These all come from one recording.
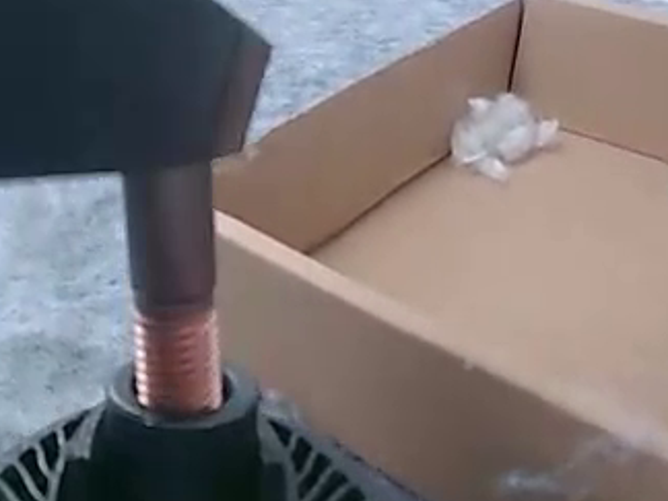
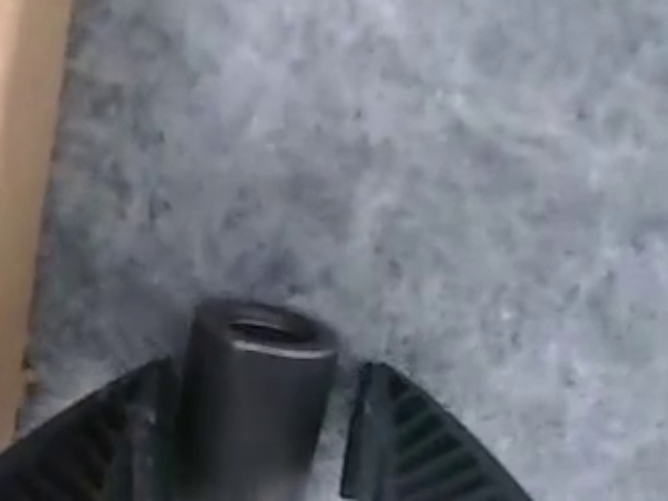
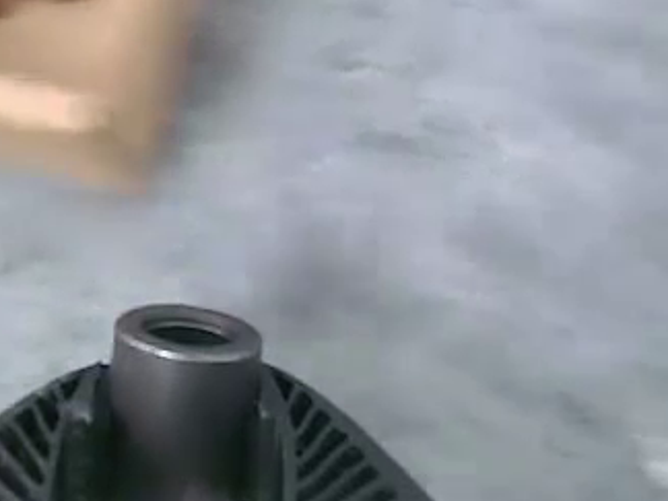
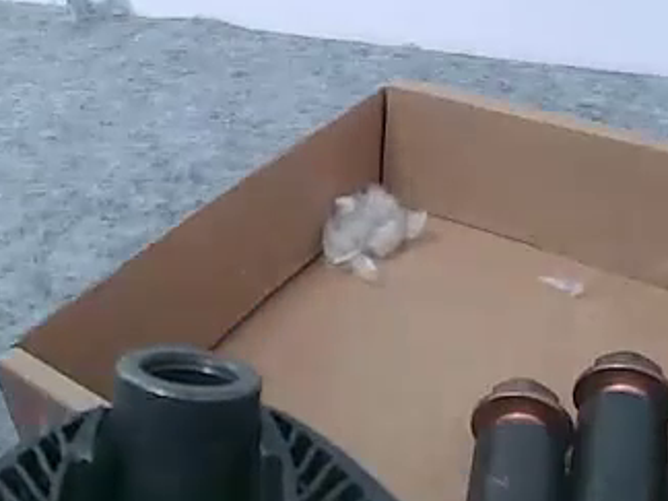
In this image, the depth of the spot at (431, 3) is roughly 42.6 cm.
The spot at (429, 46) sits 43.9 cm from the camera.
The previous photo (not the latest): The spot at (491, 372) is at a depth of 16.1 cm.
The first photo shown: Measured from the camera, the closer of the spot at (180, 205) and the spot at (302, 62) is the spot at (180, 205).
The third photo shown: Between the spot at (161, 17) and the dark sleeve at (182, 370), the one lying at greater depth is the spot at (161, 17).
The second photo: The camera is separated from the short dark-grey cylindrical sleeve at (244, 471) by 11.5 cm.
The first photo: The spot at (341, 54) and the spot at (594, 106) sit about 11.6 cm from each other.
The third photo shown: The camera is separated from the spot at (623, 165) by 16.9 cm.
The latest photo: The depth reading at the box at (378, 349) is 26.9 cm.
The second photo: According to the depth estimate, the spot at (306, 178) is 12.9 cm from the camera.
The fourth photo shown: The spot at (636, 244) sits 27.7 cm from the camera.
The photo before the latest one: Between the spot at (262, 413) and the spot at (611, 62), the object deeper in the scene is the spot at (611, 62).
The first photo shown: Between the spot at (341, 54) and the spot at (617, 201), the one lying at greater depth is the spot at (341, 54).
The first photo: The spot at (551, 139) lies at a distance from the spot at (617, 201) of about 3.2 cm.
